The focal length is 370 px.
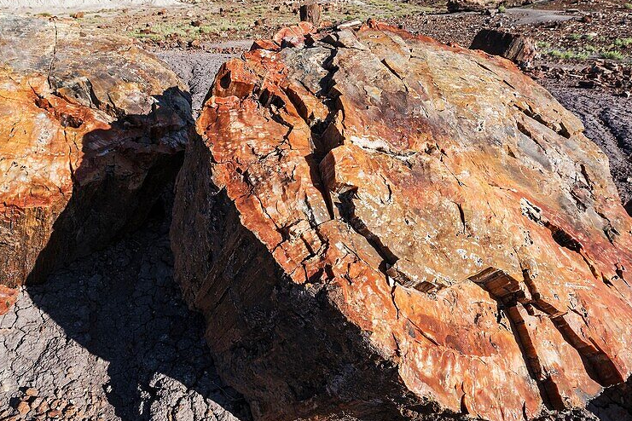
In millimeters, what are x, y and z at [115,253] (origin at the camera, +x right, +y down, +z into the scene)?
(-2141, 452, 3705)

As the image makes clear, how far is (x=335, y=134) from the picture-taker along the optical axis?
261cm

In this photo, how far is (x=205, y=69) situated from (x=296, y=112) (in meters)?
7.27

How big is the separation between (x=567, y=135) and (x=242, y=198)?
3.97 metres

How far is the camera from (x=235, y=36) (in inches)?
564

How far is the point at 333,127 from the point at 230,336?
1.62 m

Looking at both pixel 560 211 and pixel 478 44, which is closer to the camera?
pixel 560 211

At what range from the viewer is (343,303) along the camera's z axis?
1.87 metres

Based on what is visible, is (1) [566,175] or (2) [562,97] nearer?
(1) [566,175]

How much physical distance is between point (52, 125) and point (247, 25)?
54.0 feet

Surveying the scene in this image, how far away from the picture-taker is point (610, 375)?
8.03 ft

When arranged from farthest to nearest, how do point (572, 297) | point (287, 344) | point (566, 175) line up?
1. point (566, 175)
2. point (572, 297)
3. point (287, 344)

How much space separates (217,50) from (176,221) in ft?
32.0

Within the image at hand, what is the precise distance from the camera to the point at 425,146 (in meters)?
2.94

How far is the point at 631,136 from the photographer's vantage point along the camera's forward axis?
6.24m

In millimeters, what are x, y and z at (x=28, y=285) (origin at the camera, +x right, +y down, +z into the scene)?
(-2843, 744, 3353)

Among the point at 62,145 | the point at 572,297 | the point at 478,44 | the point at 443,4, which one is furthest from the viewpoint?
the point at 443,4

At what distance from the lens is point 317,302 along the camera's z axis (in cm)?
190

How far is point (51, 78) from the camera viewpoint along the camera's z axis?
3.45 meters

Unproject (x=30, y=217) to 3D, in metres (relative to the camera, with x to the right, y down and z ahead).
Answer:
(-2.47, 0.07, 2.89)

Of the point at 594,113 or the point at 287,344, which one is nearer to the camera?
the point at 287,344

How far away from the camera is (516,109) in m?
4.12

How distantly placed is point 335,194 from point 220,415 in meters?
1.85
